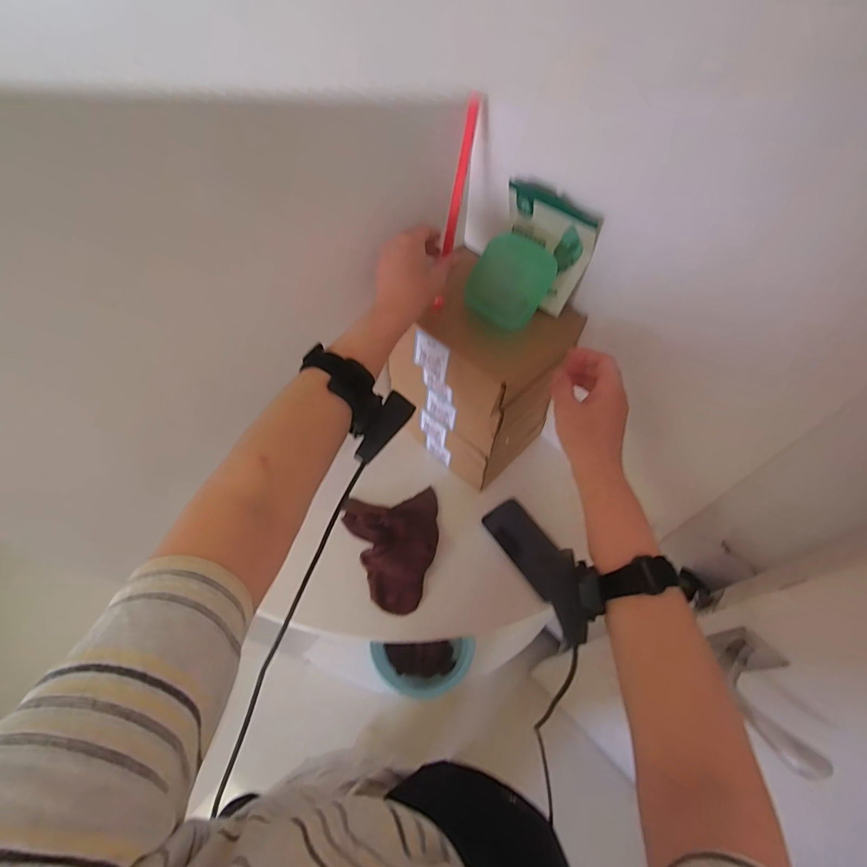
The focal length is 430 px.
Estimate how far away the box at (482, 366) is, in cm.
58.8
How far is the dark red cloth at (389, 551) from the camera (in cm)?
59.5
